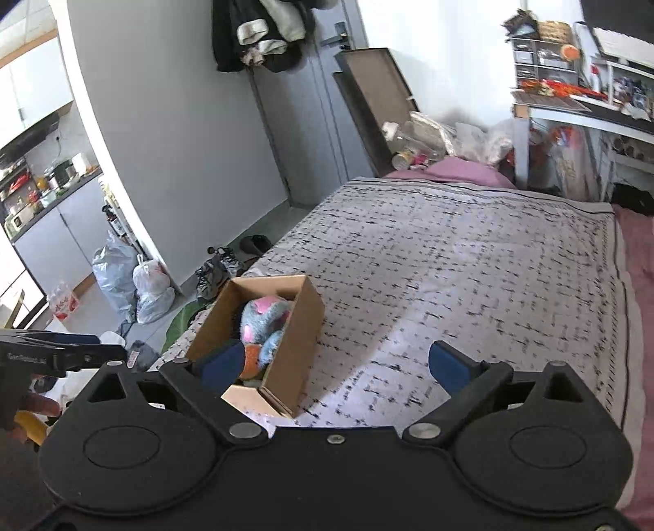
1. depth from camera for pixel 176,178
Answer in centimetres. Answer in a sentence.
Pixel 176,178 is at a depth of 133.4 centimetres.
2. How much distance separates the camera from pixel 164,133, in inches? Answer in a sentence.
Pixel 164,133 appears at a camera distance of 47.3 inches.
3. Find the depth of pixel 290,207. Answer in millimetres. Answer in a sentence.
The estimated depth of pixel 290,207 from the camera is 2005 millimetres.
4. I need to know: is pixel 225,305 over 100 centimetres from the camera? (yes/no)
No
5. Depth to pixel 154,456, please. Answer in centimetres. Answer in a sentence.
Pixel 154,456 has a depth from the camera of 4.2 centimetres.
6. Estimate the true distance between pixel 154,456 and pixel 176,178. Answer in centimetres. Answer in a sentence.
Pixel 154,456 and pixel 176,178 sit about 157.9 centimetres from each other.
